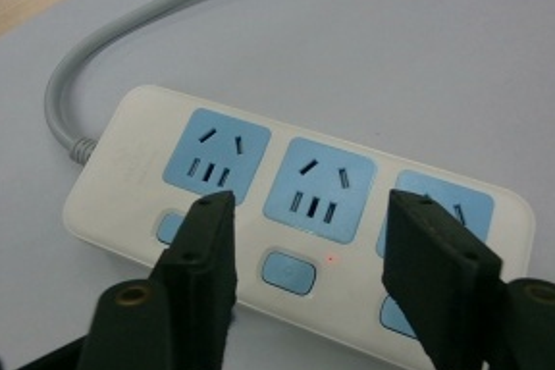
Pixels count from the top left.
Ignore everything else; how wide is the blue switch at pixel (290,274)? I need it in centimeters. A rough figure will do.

1 centimeter

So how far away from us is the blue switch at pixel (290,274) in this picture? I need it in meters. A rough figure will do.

0.14 meters

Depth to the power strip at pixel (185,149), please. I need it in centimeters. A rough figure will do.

16 centimeters

